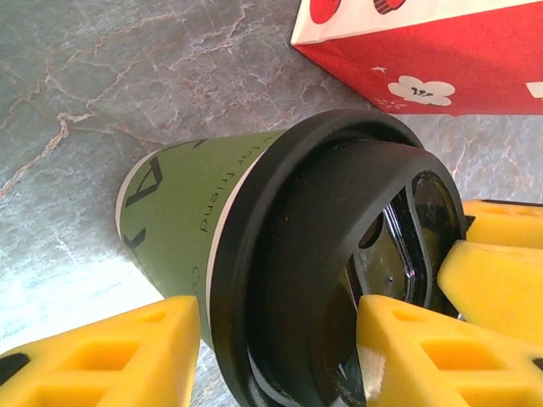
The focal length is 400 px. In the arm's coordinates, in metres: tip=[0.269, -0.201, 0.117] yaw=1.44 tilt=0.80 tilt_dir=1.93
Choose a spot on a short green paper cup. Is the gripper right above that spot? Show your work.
Short green paper cup: at (186, 216)
Spot straight below the gripper: (276, 314)
Offset right in the picture: about -0.006 m
Offset up in the picture: about 0.019 m
Picture right, in the arm's axes = (cos(yaw), sin(yaw)) = (cos(1.44), sin(1.44)) = (0.130, 0.991)
Picture up, in the arm's axes = (-sin(yaw), cos(yaw)) = (-0.991, 0.130)
Move = offset right * picture right + offset up * picture up = -0.006 * (0.130, 0.991) + 0.019 * (-0.991, 0.130) = (-0.020, -0.003) m
New position = tip + move = (0.269, -0.201) + (-0.020, -0.003) = (0.249, -0.204) m
Length of the move = sqrt((-0.020)^2 + (-0.003)^2) = 0.02022 m
Lined up (within 0.02 m)? 0.02022 >= 0.02, so no
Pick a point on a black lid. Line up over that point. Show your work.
Black lid: at (307, 247)
Spot straight below the gripper: (276, 314)
Offset right in the picture: about -0.003 m
Offset up in the picture: about 0.020 m
Picture right, in the arm's axes = (cos(yaw), sin(yaw)) = (cos(1.44), sin(1.44)) = (0.130, 0.991)
Picture up, in the arm's axes = (-sin(yaw), cos(yaw)) = (-0.991, 0.130)
Move = offset right * picture right + offset up * picture up = -0.003 * (0.130, 0.991) + 0.020 * (-0.991, 0.130) = (-0.020, 0.000) m
New position = tip + move = (0.269, -0.201) + (-0.020, 0.000) = (0.249, -0.201) m
Length of the move = sqrt((-0.020)^2 + 0.000^2) = 0.02000 m
Lined up before the move (within 0.02 m)? 0.02000 >= 0.02, so no
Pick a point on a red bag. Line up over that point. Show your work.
Red bag: at (460, 43)
Spot straight below the gripper: (276, 314)
Offset right in the picture: about 0.118 m
Offset up in the picture: about 0.077 m
Picture right, in the arm's axes = (cos(yaw), sin(yaw)) = (cos(1.44), sin(1.44)) = (0.130, 0.991)
Picture up, in the arm's axes = (-sin(yaw), cos(yaw)) = (-0.991, 0.130)
Move = offset right * picture right + offset up * picture up = 0.118 * (0.130, 0.991) + 0.077 * (-0.991, 0.130) = (-0.061, 0.127) m
New position = tip + move = (0.269, -0.201) + (-0.061, 0.127) = (0.208, -0.074) m
Length of the move = sqrt((-0.061)^2 + 0.127^2) = 0.141 m
Lined up before the move (within 0.02 m)? 0.141 >= 0.02, so no
